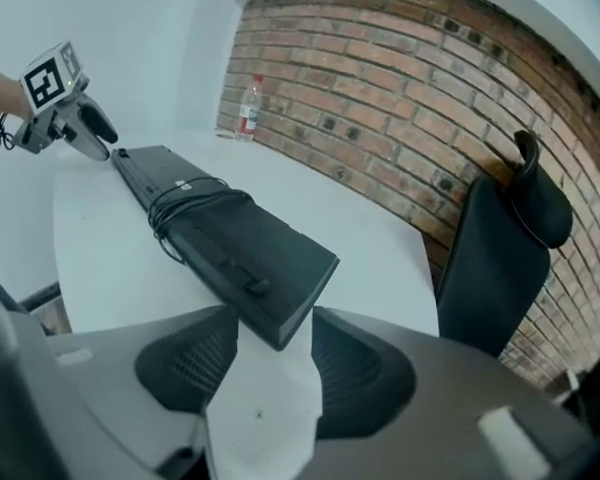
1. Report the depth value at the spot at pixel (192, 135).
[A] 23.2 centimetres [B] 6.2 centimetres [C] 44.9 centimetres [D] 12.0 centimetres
C
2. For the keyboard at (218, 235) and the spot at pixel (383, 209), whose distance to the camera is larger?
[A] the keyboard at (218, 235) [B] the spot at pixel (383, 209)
B
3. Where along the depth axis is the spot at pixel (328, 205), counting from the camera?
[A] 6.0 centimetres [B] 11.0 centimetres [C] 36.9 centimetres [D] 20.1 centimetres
C
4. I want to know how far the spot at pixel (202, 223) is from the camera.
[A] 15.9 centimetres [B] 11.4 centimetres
A
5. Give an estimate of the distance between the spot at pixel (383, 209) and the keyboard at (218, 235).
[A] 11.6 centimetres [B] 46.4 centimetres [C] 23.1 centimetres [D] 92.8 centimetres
B
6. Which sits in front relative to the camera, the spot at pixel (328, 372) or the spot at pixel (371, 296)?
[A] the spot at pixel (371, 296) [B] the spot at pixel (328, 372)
B
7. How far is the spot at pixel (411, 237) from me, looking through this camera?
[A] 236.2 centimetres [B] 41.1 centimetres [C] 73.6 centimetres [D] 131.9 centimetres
B
